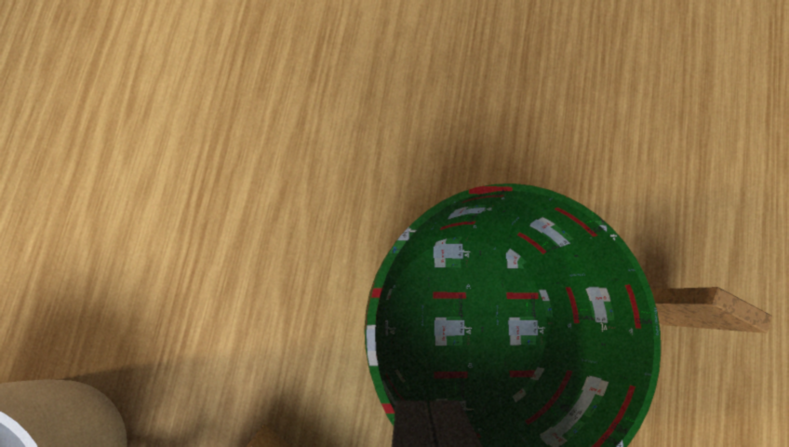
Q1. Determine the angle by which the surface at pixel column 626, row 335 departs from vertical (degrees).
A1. 2°.

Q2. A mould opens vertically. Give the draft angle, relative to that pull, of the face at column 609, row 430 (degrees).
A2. 1°.

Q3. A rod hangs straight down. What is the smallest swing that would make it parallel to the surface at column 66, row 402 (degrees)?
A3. 4°.

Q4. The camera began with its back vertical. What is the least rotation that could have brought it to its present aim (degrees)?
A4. 78°.

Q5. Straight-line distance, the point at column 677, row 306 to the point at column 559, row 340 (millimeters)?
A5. 71 mm.

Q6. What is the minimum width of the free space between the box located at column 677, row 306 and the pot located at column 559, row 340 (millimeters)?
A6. 43 mm.

